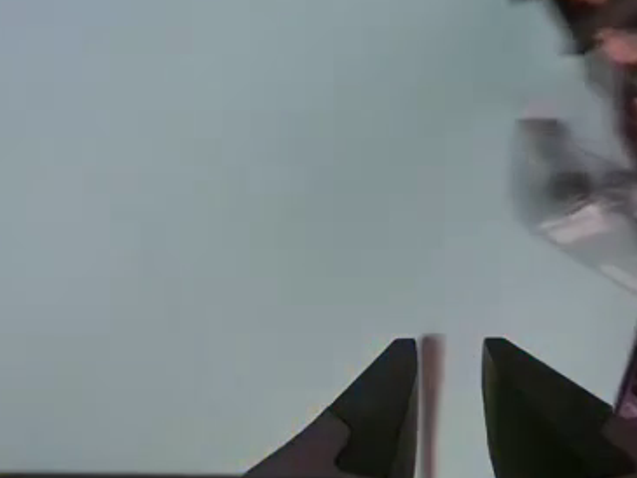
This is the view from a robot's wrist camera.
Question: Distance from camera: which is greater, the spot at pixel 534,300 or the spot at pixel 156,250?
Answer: The spot at pixel 534,300

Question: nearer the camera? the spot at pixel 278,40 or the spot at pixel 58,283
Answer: The spot at pixel 58,283

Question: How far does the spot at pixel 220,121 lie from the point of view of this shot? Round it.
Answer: 14 inches

